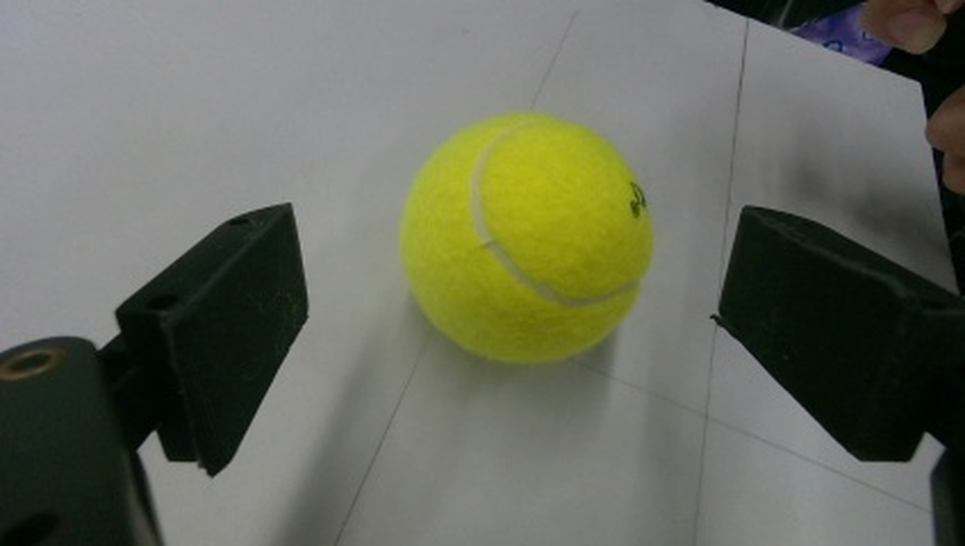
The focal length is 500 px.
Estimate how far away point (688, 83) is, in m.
0.25
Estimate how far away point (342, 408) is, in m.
0.14
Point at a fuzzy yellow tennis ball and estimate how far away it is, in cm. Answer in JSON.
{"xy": [526, 240], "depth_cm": 10.6}
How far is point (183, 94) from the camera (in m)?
0.18
